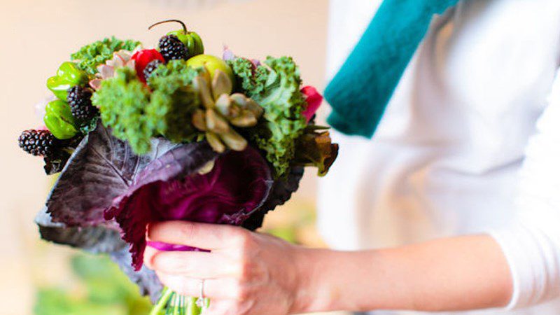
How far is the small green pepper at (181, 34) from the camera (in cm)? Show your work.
Edge pixels: (159, 21), (204, 53)
Actual span ≈ 5.6 cm
Span in the image = √((204 - 159)² + (53 - 21)²) = 55 px
Focal length ≈ 490 px
Depth = focal length × actual span / span in the image = 490 × 5.6 / 55 = 49.9 cm
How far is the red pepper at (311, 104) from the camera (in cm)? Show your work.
Edge pixels: (305, 86), (309, 122)
Actual span ≈ 3.8 cm
Span in the image = √((309 - 305)² + (122 - 86)²) = 36 px
Depth = focal length × actual span / span in the image = 490 × 3.8 / 36 = 51.7 cm
